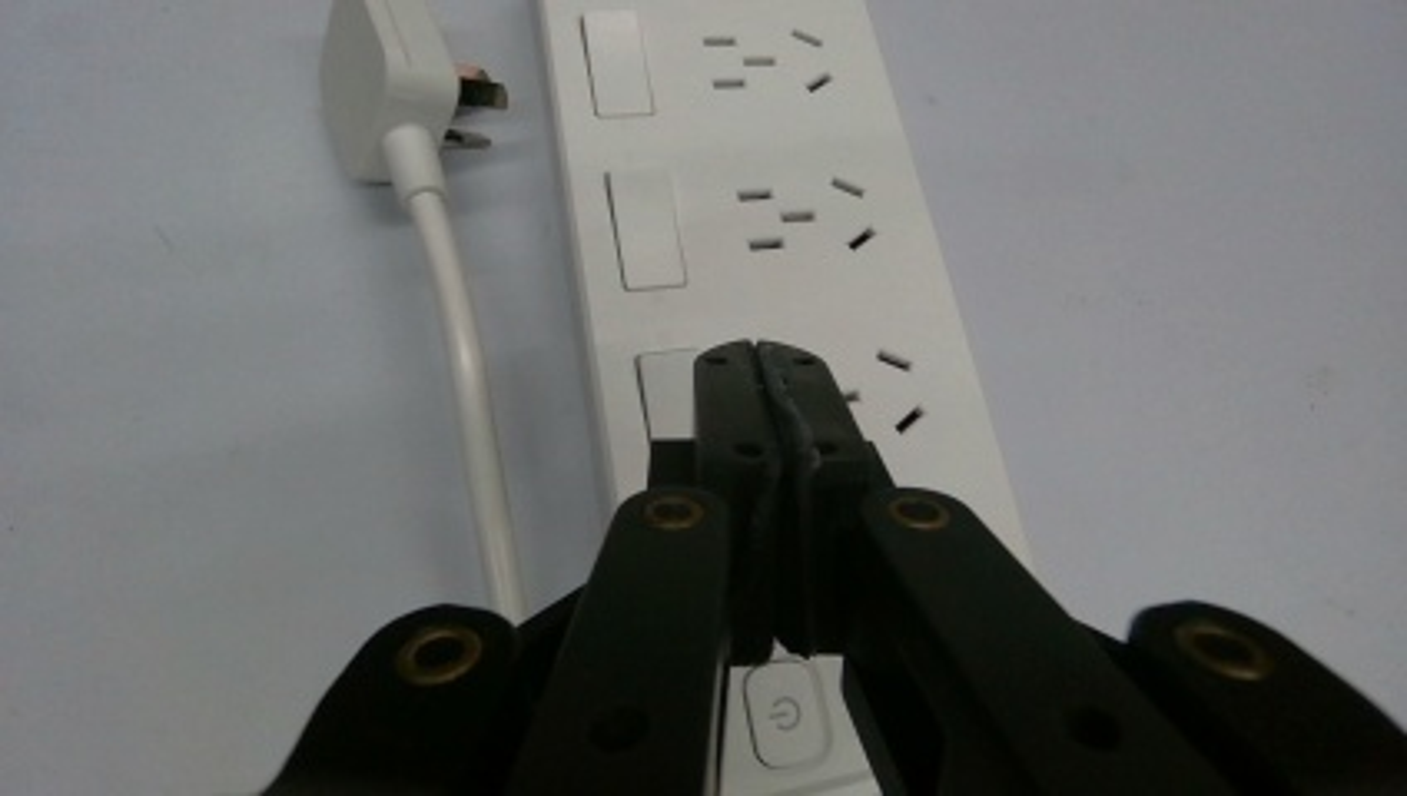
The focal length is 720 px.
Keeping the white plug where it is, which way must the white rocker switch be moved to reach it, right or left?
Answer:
left
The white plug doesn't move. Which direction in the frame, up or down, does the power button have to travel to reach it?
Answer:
up
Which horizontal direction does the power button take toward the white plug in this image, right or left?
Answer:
left
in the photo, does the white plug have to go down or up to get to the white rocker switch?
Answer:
down
